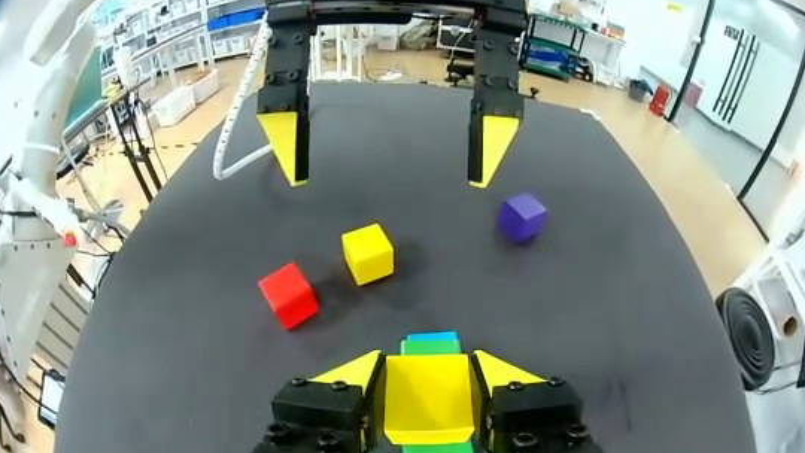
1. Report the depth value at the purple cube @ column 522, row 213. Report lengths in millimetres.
approx. 270 millimetres
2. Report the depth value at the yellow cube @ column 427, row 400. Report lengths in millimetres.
approx. 98 millimetres
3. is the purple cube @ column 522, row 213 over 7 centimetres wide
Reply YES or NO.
NO
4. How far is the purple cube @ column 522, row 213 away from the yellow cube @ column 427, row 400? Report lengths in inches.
approx. 8.0 inches
